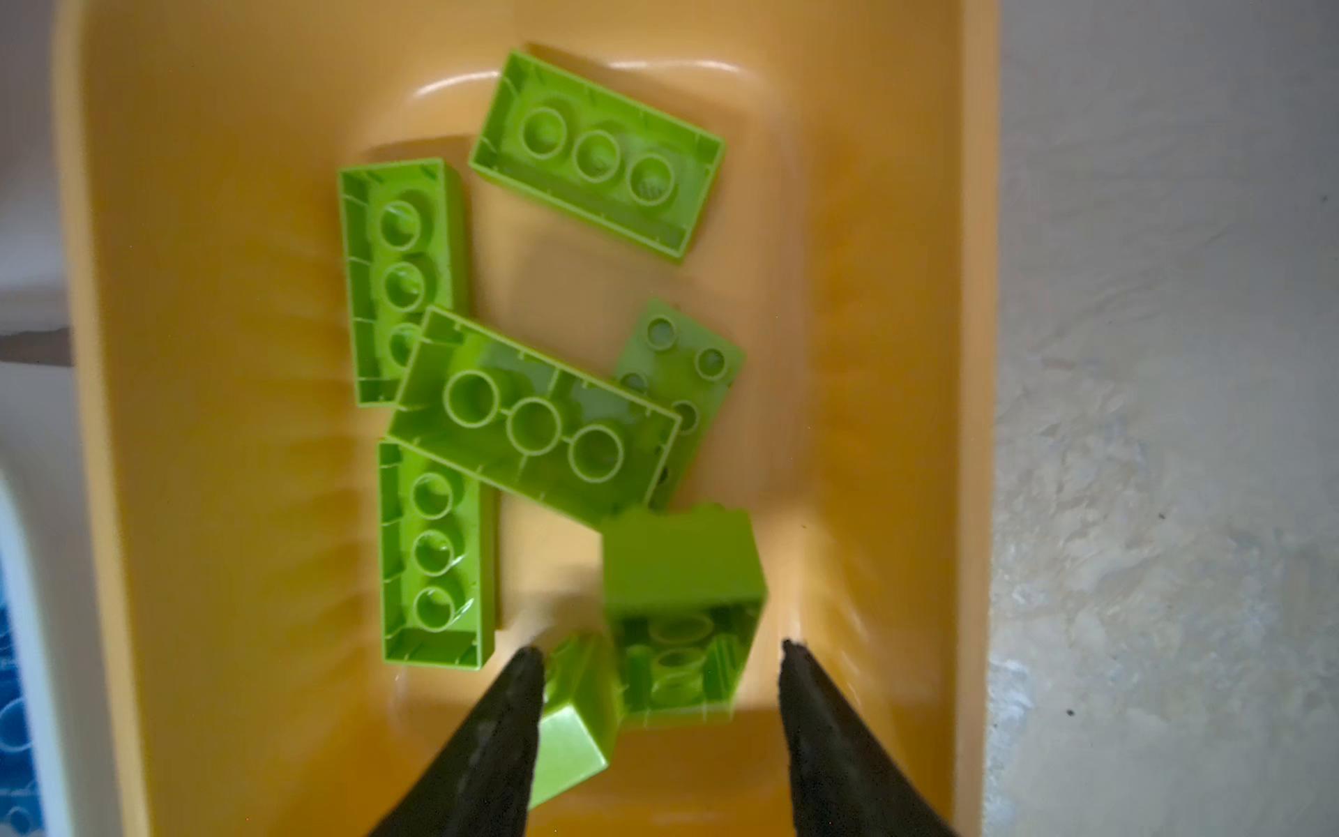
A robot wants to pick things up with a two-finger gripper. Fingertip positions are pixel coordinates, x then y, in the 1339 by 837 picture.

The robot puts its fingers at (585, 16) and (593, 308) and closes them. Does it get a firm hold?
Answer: No

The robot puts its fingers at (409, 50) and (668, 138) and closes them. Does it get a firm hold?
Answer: No

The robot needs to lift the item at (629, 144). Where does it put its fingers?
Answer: [[570, 250], [642, 90]]

